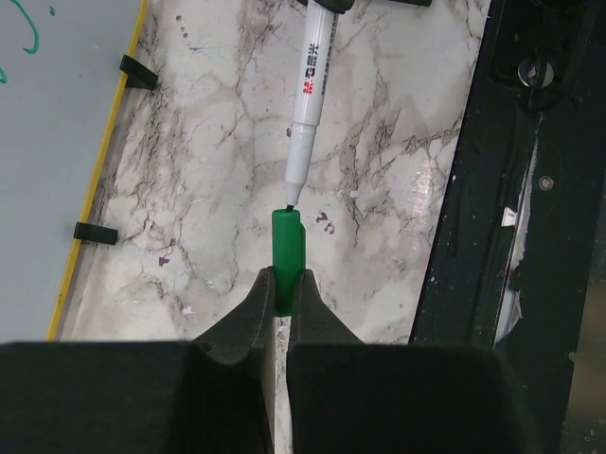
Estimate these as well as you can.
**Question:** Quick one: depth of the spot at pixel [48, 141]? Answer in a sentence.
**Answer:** It's roughly 26.1 cm from the lens.

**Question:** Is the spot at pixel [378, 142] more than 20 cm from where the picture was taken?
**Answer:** Yes.

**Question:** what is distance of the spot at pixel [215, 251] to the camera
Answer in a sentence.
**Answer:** I'd estimate 30.6 cm.

